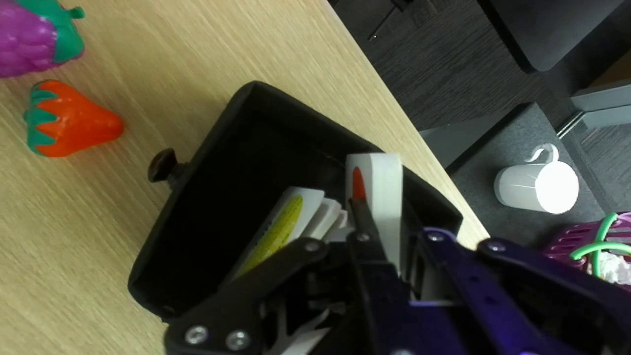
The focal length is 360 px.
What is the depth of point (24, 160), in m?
0.234
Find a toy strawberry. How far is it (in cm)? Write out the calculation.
Pixel: (71, 124)
Edges: (57, 81), (80, 149)
Size in pixels = sqrt((80 - 57)^2 + (149 - 81)^2) = 72 px
Physical size ≈ 4.1 cm
Depth = focal length * physical size / size in pixels = 360 * 4.1 / 72 = 20.5 cm
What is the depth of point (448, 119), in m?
1.256
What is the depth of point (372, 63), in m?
1.180
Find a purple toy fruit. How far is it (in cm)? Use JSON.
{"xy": [40, 40], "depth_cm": 20.3}
